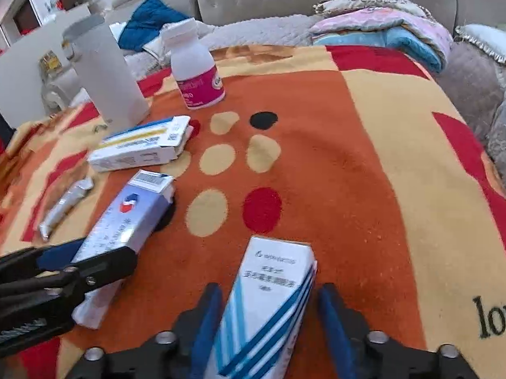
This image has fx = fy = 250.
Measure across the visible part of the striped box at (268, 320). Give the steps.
Physical size ≈ 3.4 cm
Edges: (225, 307), (299, 330)
Apparent size = √((299 − 225)² + (330 − 307)²) = 77 px
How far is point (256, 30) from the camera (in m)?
0.79
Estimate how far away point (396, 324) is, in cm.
10.4
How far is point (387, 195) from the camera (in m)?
0.14
